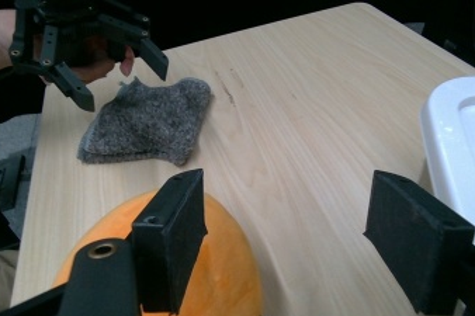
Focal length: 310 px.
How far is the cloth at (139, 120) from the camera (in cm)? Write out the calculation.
Physical span ~ 12.8 cm
Edge pixels: (95, 120), (202, 121)
Span in pixels = sqrt((202 - 95)**2 + (121 - 120)**2) = 107 px
Depth = focal length * physical span / span in pixels = 310 * 12.8 / 107 = 37.1 cm
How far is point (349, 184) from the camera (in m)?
0.317
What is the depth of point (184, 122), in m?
0.378
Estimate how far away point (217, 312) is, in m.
0.172
